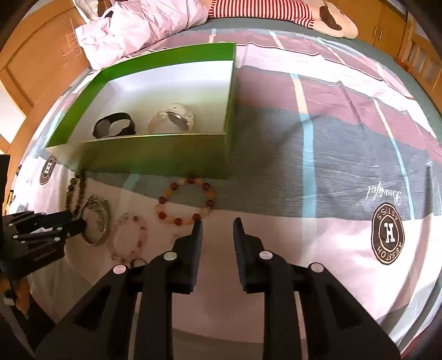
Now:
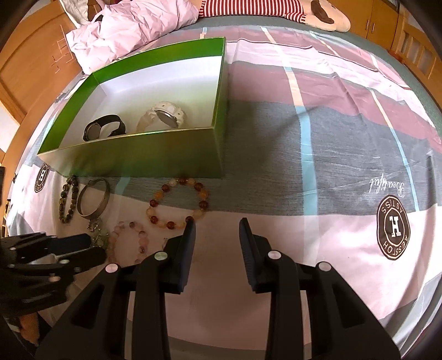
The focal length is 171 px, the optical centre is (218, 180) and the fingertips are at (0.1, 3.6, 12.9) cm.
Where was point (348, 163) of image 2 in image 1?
[347, 170]
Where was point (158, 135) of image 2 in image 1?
[170, 137]
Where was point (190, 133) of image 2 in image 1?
[202, 138]
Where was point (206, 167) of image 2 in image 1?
[214, 168]
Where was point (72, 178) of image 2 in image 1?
[80, 173]
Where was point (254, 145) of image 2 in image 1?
[259, 149]
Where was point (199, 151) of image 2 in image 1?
[211, 153]
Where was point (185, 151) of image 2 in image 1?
[198, 152]
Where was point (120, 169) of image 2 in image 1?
[129, 166]
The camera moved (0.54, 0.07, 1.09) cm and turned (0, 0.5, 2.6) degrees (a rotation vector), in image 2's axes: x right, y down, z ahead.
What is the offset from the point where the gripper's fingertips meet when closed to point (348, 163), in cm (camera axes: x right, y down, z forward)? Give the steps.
Match in image 1: (347, 170)
Lens distortion: too large to triangulate
Depth: about 15.9 cm
Right of the camera: about 15.5 cm
Down from the camera: about -2.0 cm
From the fingertips = (right, down, depth) - fingertips = (15.5, -2.0, 15.9) - (0.1, 3.6, 12.9) = (15.4, -5.6, 3.0) cm
Is that point where the fingertips would close? no
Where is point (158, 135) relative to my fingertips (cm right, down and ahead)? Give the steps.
Match in image 1: (170, 137)
Lens distortion: too large to triangulate
Depth: about 11.3 cm
Right of the camera: about -4.3 cm
Down from the camera: about -3.2 cm
From the fingertips = (right, down, depth) - fingertips = (-4.3, -3.2, 11.3) - (0.1, 3.6, 12.9) = (-4.4, -6.8, -1.6) cm
Is that point where the fingertips would close? no
